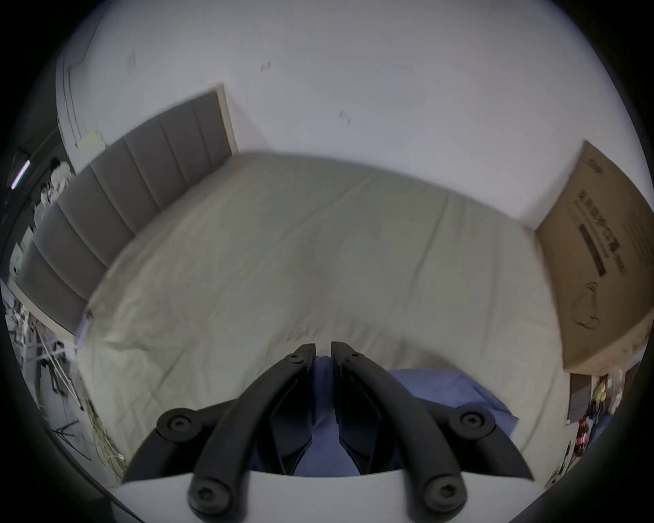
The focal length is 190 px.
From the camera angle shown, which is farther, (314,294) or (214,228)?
(214,228)

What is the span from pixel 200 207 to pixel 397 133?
2.445 ft

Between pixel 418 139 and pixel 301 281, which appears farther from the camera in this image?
pixel 418 139

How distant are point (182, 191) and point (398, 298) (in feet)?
2.898

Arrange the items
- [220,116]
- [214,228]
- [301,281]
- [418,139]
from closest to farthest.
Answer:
[301,281]
[214,228]
[418,139]
[220,116]

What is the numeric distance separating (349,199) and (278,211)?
8.51 inches

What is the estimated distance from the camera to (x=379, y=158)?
0.668m

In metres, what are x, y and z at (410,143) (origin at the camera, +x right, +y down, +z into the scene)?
(0.303, -0.427, 0.573)

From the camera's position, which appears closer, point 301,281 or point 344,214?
point 301,281

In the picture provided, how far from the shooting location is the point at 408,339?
32.1 centimetres

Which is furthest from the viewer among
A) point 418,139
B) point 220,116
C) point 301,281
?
point 220,116

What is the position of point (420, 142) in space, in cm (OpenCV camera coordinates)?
(33.2, -42.7, 55.3)

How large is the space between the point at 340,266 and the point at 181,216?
586mm

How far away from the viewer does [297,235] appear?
0.474 m

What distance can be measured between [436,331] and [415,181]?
1.835ft

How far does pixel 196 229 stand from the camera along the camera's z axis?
503 mm

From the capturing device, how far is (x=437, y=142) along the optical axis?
52.2 cm

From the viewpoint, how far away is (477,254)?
43.7 cm

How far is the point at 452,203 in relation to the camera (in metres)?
0.576

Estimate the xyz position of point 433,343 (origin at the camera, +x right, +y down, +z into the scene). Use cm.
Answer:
(20.1, 15.4, 31.2)

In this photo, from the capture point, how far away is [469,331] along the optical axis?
317 mm

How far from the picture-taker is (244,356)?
0.304m

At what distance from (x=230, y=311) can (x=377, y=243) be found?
36.4cm
